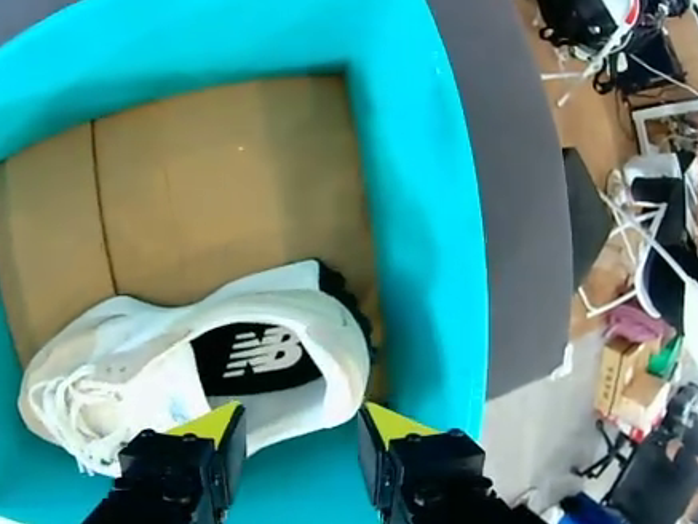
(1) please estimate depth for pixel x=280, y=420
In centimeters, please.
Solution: 17.7
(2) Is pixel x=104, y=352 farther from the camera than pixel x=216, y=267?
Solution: no
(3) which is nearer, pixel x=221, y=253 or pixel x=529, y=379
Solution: pixel x=221, y=253
